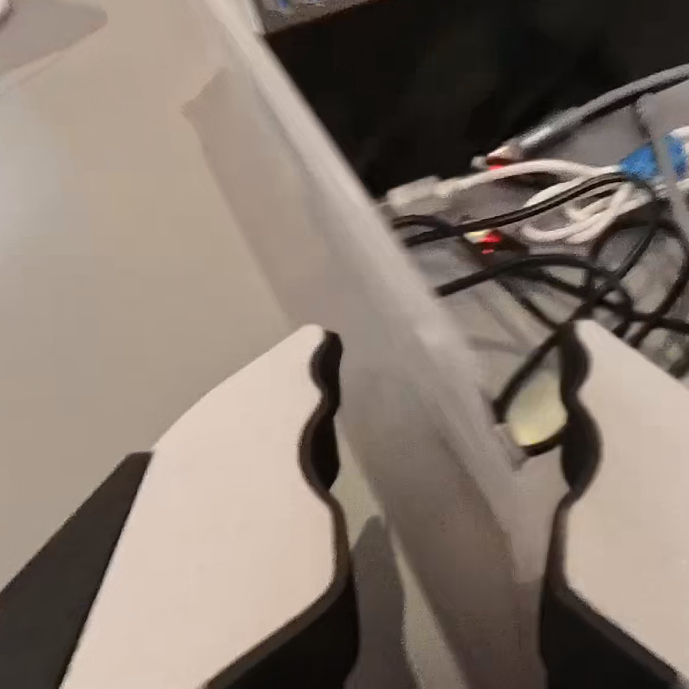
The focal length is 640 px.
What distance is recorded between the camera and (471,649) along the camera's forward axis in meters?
0.151

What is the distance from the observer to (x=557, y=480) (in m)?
0.081

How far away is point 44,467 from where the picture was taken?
211 millimetres

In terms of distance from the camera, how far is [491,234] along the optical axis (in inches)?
8.56
